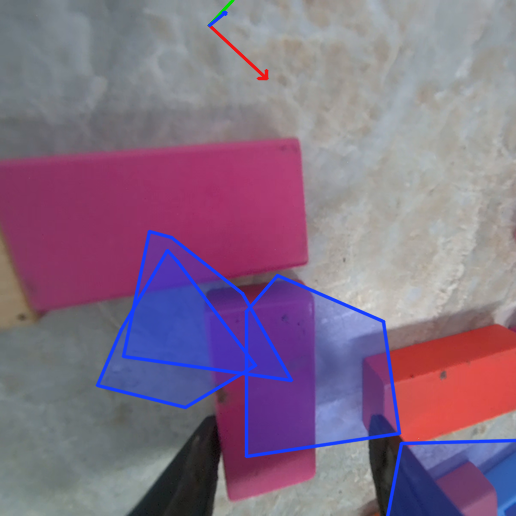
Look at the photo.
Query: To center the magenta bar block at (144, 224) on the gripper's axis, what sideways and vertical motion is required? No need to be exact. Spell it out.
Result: left: one inch and up: three inches
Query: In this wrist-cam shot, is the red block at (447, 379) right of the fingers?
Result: yes
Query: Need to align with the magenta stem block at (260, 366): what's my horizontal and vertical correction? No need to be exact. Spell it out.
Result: left: zero inches and up: one inch
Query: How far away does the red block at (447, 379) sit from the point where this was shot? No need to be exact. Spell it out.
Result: four inches
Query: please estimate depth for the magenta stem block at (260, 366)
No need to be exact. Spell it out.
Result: three inches
